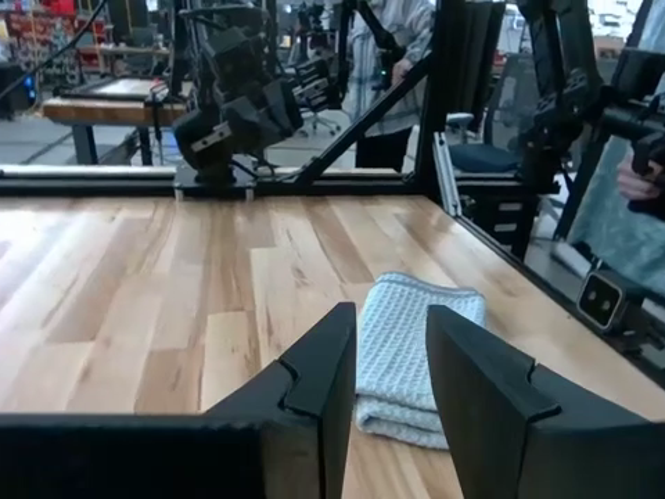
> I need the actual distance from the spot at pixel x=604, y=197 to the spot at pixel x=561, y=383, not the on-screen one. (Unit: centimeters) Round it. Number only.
290
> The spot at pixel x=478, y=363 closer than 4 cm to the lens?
no
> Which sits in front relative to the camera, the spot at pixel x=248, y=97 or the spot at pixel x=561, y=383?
spot at pixel x=561, y=383
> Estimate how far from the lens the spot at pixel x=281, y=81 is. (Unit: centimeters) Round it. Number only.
50
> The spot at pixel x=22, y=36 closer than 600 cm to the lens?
yes
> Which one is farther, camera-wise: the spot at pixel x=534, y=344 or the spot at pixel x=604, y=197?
spot at pixel x=604, y=197
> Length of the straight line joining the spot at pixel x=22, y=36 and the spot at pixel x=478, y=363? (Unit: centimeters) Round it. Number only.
447
